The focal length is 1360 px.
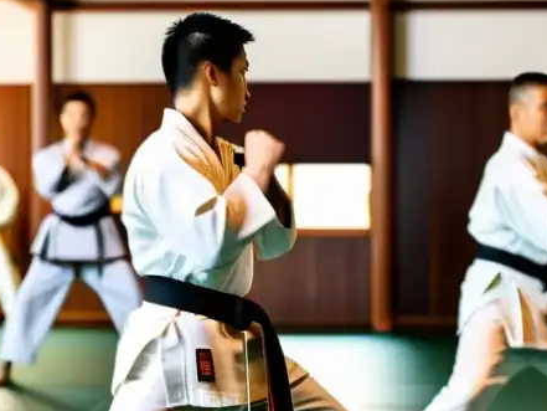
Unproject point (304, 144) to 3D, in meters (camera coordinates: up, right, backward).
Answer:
(0.39, 0.20, -8.80)

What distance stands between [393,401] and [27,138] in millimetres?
4102

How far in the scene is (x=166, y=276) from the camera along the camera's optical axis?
280 cm

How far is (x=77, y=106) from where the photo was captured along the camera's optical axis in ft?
20.6

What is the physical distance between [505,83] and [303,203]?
152 centimetres

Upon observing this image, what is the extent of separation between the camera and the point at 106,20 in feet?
29.4

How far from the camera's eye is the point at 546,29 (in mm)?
8598

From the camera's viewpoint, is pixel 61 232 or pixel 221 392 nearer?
pixel 221 392

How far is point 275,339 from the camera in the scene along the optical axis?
114 inches

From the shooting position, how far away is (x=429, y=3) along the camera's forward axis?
8.67 metres

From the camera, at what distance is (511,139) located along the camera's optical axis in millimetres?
4091

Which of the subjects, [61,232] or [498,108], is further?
[498,108]

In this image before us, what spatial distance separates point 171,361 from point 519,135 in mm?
1745

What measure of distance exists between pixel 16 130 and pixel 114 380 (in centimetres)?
656

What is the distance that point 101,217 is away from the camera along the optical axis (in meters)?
6.29

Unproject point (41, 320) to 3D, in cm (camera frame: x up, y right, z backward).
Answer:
(-53, -106, -633)

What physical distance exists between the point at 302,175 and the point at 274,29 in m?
0.97

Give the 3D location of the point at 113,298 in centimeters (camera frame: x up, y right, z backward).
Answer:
(-43, -74, -637)

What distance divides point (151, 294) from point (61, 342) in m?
5.41

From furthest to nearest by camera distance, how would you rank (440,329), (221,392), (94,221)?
(440,329), (94,221), (221,392)

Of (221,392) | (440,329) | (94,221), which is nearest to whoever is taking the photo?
(221,392)

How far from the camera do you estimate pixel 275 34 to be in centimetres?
884

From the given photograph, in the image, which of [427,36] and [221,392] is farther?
[427,36]
